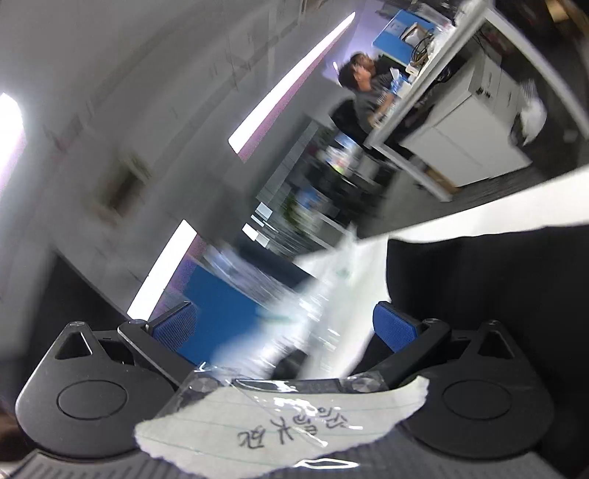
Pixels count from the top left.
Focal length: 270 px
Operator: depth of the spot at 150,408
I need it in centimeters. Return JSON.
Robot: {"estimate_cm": 4.4}
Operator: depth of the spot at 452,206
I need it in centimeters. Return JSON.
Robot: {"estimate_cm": 172.9}
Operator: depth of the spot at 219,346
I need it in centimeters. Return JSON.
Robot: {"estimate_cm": 58.2}
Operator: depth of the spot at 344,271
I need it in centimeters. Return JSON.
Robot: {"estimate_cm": 36.7}
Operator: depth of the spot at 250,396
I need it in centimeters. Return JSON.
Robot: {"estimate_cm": 5.0}
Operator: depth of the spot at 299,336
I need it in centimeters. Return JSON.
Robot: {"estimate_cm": 43.0}
